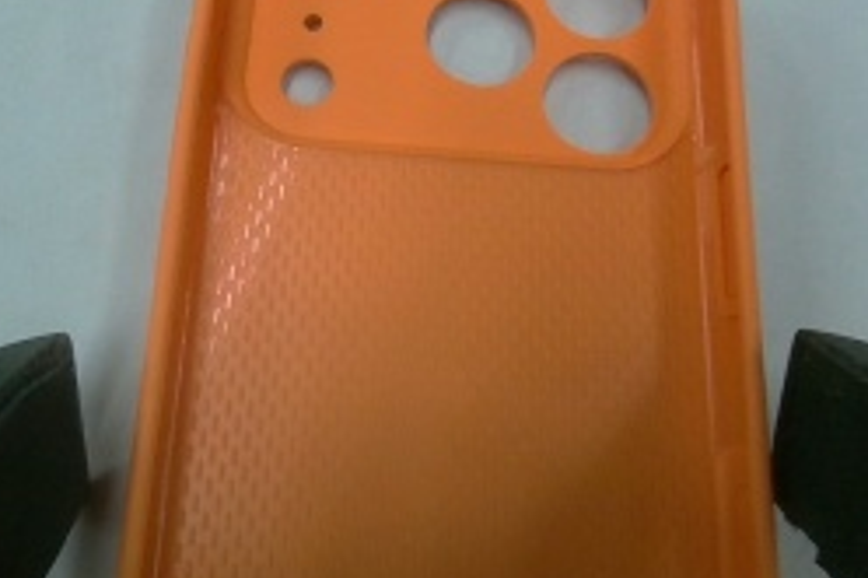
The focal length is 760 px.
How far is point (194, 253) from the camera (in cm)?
10.5
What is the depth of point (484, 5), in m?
0.120
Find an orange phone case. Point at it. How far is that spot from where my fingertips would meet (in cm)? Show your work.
Where the fingertips would meet: at (415, 366), depth ≈ 11.4 cm
Orange phone case: at (449, 523), depth ≈ 9.8 cm
Forward = object depth - fingertip depth = 9.8 - 11.4 = -1.6 cm
Right of the fingertips ≈ 0.3 cm
Down from the fingertips ≈ 1.9 cm
Straight-line distance = sqrt(forward^2 + right^2 + down^2) = sqrt((-1.6)^2 + 0.3^2 + 1.9^2) = 2.5 cm
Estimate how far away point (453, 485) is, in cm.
9.9
